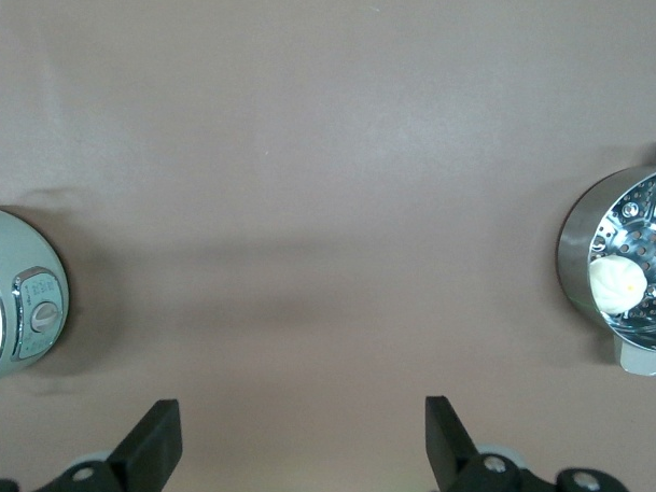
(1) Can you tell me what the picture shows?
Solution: It shows a mostly bare, slightly shiny surface with a pale green device with a dial at the left edge, a round metal container holding a white object at the right edge, and two dark gripper fingers at the bottom.
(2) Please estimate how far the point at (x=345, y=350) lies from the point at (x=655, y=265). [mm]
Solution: 454
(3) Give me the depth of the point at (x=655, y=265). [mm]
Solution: 573
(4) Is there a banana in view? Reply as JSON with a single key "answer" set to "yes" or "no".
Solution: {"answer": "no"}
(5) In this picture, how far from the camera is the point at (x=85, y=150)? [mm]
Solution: 592
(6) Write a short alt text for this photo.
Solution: A robot gripper's black fingers above a plain surface, with a pale green appliance at the left and a round metal container at the right.
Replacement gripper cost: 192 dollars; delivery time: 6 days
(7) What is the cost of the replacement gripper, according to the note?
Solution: The replacement gripper costs 192 dollars.
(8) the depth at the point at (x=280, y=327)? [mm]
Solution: 620
